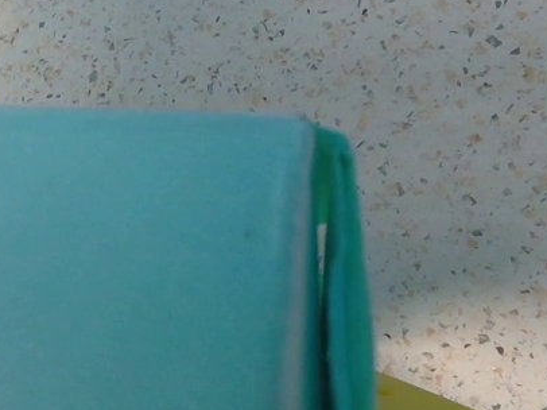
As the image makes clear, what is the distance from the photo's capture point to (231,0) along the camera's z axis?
20.0 cm

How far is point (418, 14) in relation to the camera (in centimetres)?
17.3

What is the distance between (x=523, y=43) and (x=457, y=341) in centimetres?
9.6

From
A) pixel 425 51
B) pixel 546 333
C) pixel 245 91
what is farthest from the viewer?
pixel 245 91

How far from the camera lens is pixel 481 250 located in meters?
0.158

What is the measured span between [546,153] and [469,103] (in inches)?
1.11

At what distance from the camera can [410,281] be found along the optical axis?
16.5cm

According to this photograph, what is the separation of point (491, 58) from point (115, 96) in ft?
0.465

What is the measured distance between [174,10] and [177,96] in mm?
36

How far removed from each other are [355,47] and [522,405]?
125 mm

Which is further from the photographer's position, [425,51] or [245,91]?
[245,91]

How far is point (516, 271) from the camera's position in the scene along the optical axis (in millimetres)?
154

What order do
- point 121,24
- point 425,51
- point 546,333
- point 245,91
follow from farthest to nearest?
point 121,24
point 245,91
point 425,51
point 546,333

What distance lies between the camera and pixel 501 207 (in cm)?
15.8

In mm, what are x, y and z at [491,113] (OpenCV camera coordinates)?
(69, -29, 162)

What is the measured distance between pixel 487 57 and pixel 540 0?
0.024m

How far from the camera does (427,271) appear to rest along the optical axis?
6.43 inches

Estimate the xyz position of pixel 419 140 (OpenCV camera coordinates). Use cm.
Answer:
(4.8, -2.1, 16.9)

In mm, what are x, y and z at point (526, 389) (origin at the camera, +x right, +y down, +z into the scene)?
(74, 54, 150)

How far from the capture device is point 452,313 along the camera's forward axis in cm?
15.9

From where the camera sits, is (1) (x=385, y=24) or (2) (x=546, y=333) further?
(1) (x=385, y=24)

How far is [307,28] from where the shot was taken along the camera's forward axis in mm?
187

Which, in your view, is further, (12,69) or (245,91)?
(12,69)
